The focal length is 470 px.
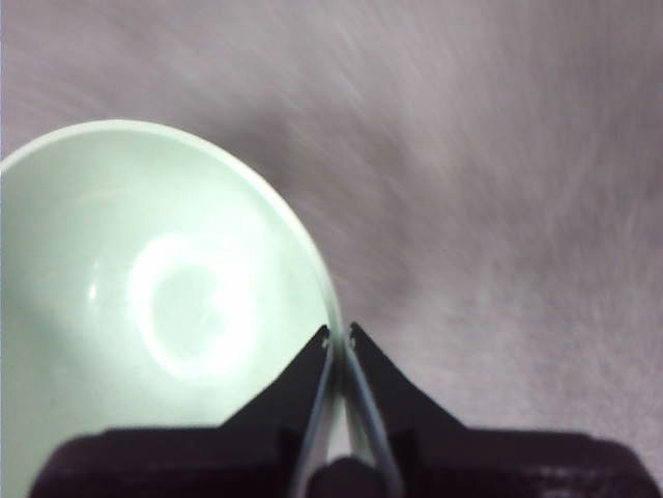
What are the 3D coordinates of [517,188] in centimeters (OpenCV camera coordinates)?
(7.6, -2.5, 20.2)

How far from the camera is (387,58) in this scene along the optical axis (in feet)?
0.72

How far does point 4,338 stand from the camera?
0.526 ft

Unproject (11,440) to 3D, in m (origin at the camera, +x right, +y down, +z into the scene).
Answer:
(-0.107, 0.063, 0.152)

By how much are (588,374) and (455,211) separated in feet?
0.28

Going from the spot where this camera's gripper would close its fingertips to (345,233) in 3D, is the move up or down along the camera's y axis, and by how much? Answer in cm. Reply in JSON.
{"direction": "up", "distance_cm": 3.2}

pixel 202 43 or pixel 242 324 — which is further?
pixel 202 43

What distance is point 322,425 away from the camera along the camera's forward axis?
0.321ft

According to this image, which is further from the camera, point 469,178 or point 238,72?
point 238,72

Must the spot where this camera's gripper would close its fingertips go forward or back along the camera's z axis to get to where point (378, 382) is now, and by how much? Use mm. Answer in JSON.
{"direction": "back", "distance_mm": 37}

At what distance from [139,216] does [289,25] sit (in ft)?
0.41

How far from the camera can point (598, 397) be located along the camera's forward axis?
0.610ft

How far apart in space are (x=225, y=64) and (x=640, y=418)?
0.795 ft

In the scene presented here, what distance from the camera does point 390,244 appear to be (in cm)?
21.0

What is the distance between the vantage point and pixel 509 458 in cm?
5.5

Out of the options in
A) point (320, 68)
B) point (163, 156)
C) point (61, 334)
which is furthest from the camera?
point (320, 68)

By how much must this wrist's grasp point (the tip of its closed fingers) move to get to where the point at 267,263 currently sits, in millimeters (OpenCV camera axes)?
(-26, -20, 37)

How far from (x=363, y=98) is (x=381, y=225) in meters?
0.06

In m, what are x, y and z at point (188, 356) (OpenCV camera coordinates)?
(-0.059, 0.043, 0.183)

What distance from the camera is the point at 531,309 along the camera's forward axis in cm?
19.5

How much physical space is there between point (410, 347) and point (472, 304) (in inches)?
1.28

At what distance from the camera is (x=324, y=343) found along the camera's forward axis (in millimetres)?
116

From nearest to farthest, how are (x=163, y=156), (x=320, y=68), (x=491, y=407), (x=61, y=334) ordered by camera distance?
1. (x=163, y=156)
2. (x=61, y=334)
3. (x=491, y=407)
4. (x=320, y=68)

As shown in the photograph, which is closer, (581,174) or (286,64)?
(581,174)

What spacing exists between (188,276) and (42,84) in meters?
0.17

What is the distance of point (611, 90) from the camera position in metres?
0.20

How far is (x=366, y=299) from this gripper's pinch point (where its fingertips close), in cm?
7.7
